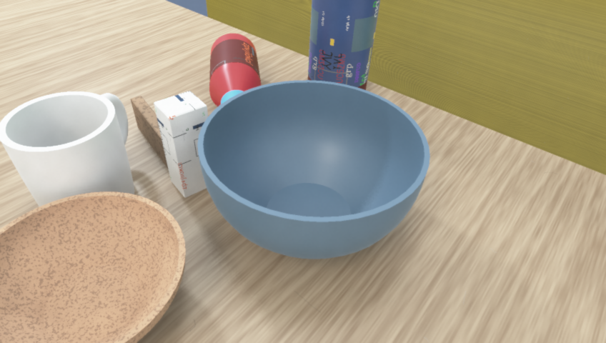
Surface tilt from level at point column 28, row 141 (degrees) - 89 deg
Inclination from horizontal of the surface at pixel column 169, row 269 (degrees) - 50 deg
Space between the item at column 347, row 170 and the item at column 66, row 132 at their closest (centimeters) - 6.2 cm
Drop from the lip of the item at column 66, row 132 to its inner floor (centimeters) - 6.9 cm
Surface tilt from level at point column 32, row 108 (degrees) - 89 deg
